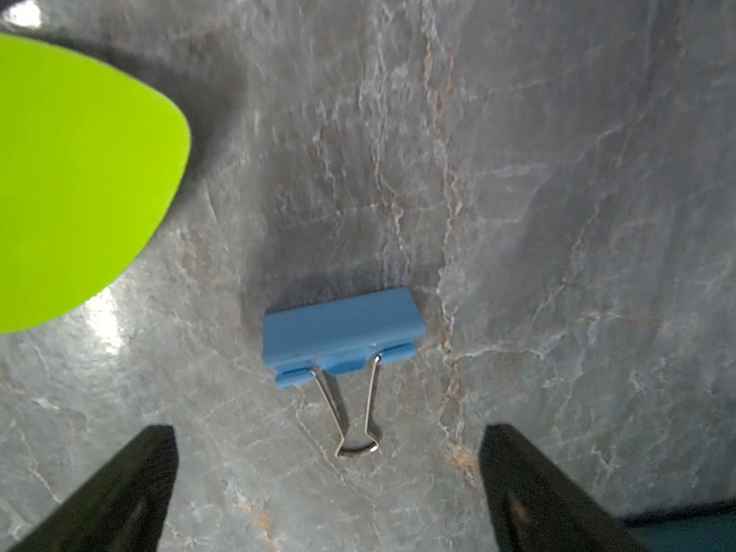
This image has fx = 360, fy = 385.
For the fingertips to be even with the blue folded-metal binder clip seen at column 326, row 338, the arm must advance 2.5 centimetres.
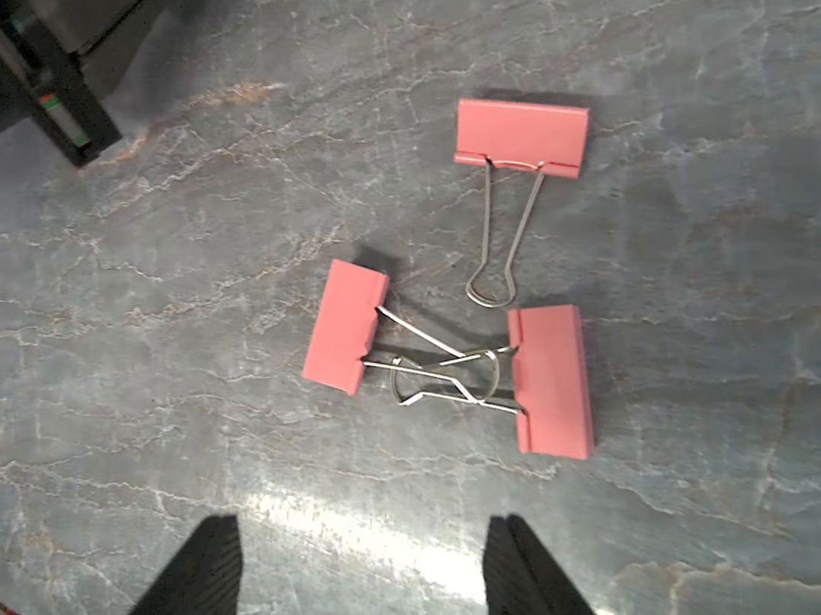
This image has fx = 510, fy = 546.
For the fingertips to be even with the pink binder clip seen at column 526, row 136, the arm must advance 14.2 centimetres.
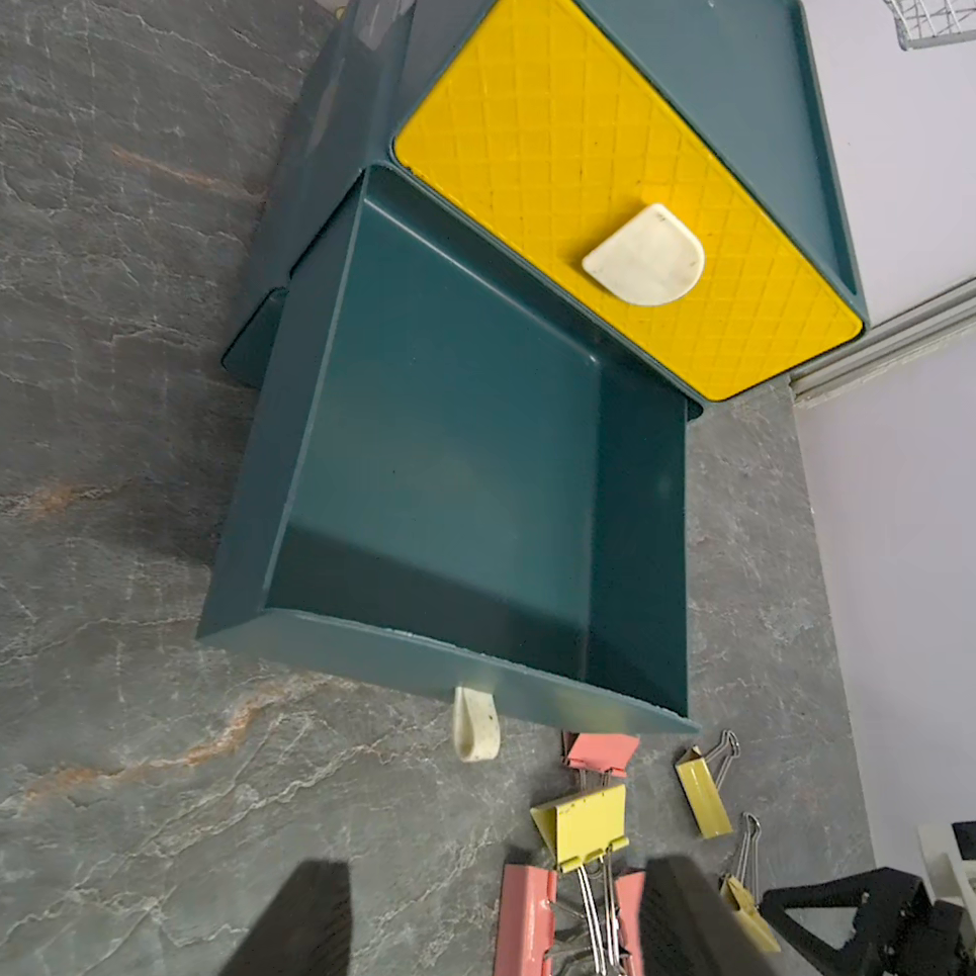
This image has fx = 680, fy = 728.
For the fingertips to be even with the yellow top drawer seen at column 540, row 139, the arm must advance 17.5 centimetres.
